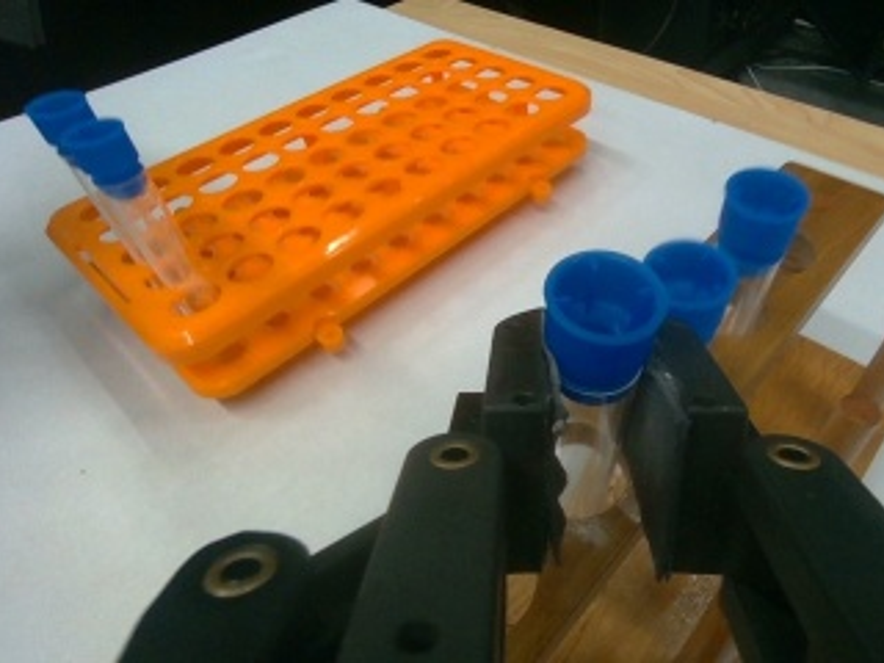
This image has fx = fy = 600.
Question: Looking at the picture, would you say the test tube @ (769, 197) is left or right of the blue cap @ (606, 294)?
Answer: Right.

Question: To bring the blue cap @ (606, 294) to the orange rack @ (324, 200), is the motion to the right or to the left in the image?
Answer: Left.

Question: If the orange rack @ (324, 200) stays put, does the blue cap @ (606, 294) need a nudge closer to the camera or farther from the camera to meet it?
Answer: Farther.

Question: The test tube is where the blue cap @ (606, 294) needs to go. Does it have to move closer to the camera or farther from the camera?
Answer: Farther.

